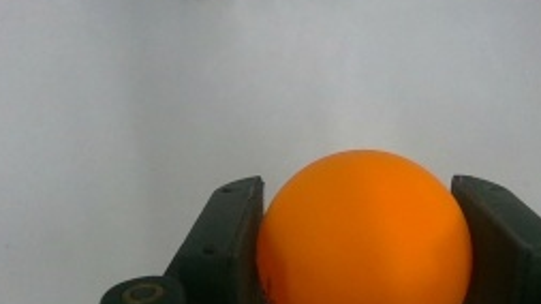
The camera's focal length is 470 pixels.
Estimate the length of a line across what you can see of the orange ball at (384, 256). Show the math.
Physical size ≈ 4.0 cm
Edges: (257, 256), (471, 256)
Size in the image = 471 - 257 = 214 px
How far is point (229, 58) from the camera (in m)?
0.195
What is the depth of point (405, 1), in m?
0.197
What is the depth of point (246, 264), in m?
0.082
